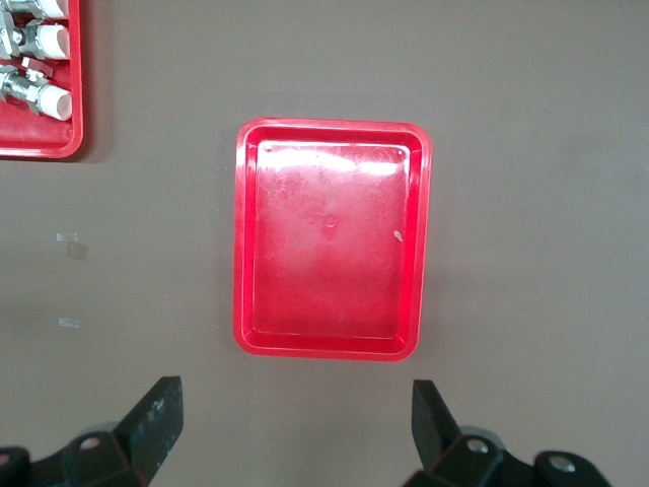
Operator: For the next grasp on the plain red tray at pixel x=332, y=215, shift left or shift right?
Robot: right
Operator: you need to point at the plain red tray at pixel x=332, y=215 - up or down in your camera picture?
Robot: up
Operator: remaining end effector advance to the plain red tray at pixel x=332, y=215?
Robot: ~41.6cm
